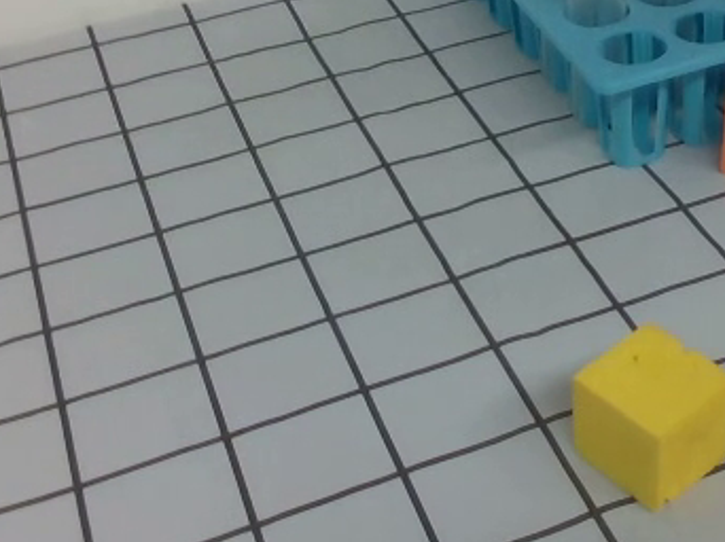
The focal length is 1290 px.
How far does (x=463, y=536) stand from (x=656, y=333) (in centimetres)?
8.5

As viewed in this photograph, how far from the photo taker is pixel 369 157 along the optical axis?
21.52 inches

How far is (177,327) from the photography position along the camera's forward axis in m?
0.476

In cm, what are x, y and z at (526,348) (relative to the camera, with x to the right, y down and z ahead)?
(5.7, 2.7, 44.5)

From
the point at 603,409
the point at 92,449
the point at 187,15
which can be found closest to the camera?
the point at 603,409

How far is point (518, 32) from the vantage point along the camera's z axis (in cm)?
60.4

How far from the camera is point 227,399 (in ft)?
1.456

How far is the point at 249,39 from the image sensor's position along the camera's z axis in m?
0.639

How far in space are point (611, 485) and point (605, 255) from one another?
113mm

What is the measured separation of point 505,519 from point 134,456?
0.405ft

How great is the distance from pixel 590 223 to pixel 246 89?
0.188m

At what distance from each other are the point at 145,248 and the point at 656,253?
0.198 metres

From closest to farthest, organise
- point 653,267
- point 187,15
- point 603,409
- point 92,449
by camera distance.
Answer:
point 603,409
point 92,449
point 653,267
point 187,15

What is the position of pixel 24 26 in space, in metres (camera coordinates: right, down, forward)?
(-0.165, -0.121, 0.653)

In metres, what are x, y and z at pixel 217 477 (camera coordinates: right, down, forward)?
(-0.045, 0.065, 0.417)

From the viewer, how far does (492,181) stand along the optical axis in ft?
1.722

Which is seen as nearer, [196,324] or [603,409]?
[603,409]

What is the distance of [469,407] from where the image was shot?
42.6cm

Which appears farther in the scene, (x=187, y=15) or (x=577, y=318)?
(x=187, y=15)

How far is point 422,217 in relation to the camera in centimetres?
51.1

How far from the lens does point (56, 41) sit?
0.655 metres

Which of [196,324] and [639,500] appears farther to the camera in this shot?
[196,324]

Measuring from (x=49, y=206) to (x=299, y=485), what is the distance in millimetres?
197
